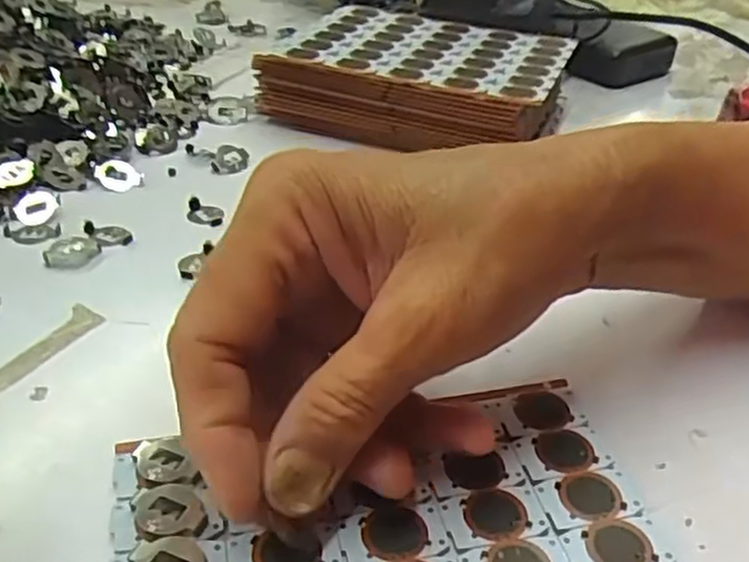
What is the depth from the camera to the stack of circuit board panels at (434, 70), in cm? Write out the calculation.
Opposite edges: (252, 57), (556, 108)
True size across the view ~ 18.0 cm
Size in pixels = sqrt((556 - 252)**2 + (108 - 57)**2) = 308 px
Focal length ~ 740 px
Depth = focal length * true size / size in pixels = 740 * 18.0 / 308 = 43.2 cm
